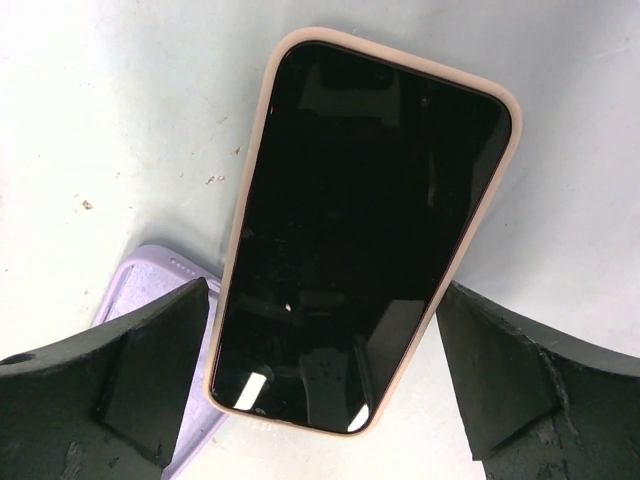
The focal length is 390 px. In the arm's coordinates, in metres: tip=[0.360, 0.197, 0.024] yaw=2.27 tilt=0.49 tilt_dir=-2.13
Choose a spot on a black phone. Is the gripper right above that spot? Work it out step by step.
Black phone: at (381, 149)
Going straight down, the gripper lands at: (321, 286)
Gap right in the picture ≈ 0.021 m
Gap up in the picture ≈ 0.054 m
Picture right, in the arm's axes = (cos(yaw), sin(yaw)) = (cos(2.27), sin(2.27)) = (-0.644, 0.765)
Picture up, in the arm's axes = (-sin(yaw), cos(yaw)) = (-0.765, -0.644)
Move = gap right × picture right + gap up × picture up = 0.021 × (-0.644, 0.765) + 0.054 × (-0.765, -0.644) = (-0.055, -0.019) m
New position = tip + move = (0.360, 0.197) + (-0.055, -0.019) = (0.305, 0.178) m
Distance to move = √((-0.055)² + (-0.019)²) = 0.058 m
Lined up (within 0.02 m)? 0.058 ≥ 0.02, so no
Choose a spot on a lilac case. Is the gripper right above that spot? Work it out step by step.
Lilac case: at (154, 270)
Going straight down, the gripper lands at: (321, 286)
Gap right in the picture ≈ -0.072 m
Gap up in the picture ≈ -0.001 m
Picture right, in the arm's axes = (cos(yaw), sin(yaw)) = (cos(2.27), sin(2.27)) = (-0.644, 0.765)
Picture up, in the arm's axes = (-sin(yaw), cos(yaw)) = (-0.765, -0.644)
Move = gap right × picture right + gap up × picture up = -0.072 × (-0.644, 0.765) + (-0.001) × (-0.765, -0.644) = (0.047, -0.054) m
New position = tip + move = (0.360, 0.197) + (0.047, -0.054) = (0.407, 0.143) m
Distance to move = √(0.047² + (-0.054)²) = 0.072 m
Lined up (within 0.02 m)? 0.072 ≥ 0.02, so no
